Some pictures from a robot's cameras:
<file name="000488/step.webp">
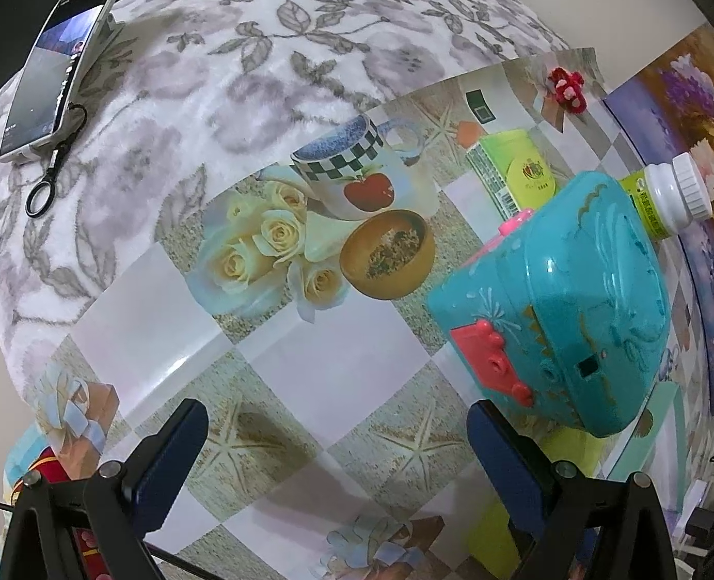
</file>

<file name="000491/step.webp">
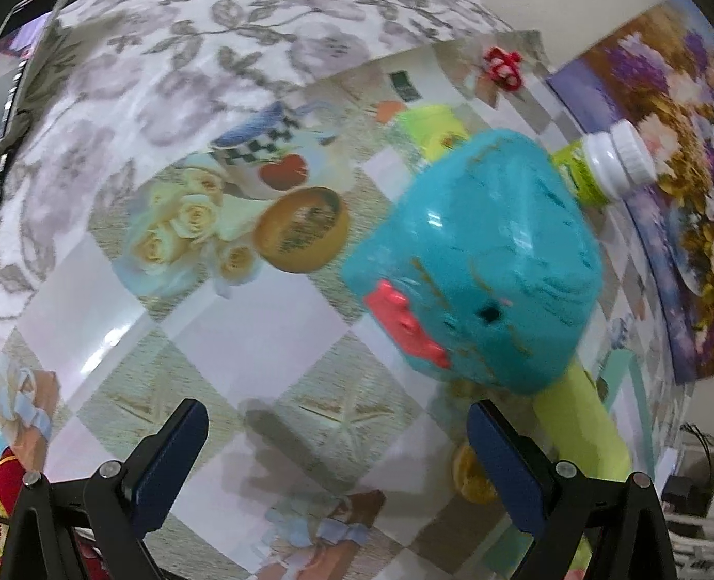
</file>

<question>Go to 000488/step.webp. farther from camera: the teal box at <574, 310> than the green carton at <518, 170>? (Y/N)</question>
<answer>N</answer>
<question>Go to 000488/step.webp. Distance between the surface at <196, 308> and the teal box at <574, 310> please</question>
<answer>That's roughly 13.7 cm.</answer>
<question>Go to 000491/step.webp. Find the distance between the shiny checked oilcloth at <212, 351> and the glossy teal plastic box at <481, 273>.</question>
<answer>About 11.3 cm.</answer>
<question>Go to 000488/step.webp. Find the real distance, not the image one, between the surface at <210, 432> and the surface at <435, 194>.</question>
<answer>That's roughly 16.3 cm.</answer>
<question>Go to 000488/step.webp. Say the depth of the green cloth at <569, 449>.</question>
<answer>The camera is 14.6 cm from the green cloth at <569, 449>.</answer>
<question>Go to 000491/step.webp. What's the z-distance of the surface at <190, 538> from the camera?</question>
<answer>It's 10.5 cm away.</answer>
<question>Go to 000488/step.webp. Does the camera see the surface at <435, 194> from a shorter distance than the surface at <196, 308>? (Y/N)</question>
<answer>N</answer>
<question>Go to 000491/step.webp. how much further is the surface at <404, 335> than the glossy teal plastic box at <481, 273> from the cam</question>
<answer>5.2 cm, approximately.</answer>
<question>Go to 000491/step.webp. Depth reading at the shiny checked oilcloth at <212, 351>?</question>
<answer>Close to 12.8 cm.</answer>
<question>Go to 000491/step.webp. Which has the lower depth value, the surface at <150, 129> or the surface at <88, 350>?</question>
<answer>The surface at <88, 350> is closer.</answer>
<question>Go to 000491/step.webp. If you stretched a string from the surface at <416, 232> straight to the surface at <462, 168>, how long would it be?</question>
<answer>About 2.5 cm, straight-line.</answer>
